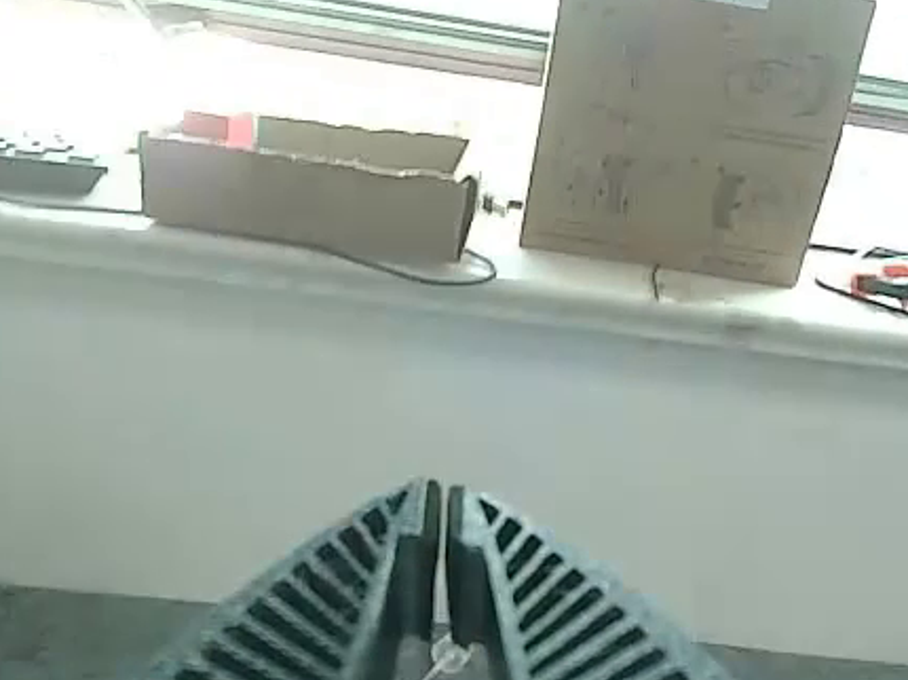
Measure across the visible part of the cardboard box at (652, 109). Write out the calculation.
Real span ≈ 16.6 cm
Opposite edges: (546, 93), (838, 139)
Span in pixels = √((838 - 546)² + (139 - 93)²) = 296 px
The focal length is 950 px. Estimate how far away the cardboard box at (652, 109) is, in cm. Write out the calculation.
Depth = focal length · real span / span in pixels = 950 · 16.6 / 296 = 53.3 cm
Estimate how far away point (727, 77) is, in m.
0.523
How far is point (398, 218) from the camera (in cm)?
51.1
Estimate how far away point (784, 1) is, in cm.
50.3
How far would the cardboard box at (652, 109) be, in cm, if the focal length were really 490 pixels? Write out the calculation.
Depth = focal length · real span / span in pixels = 490 · 16.6 / 296 = 27.5 cm
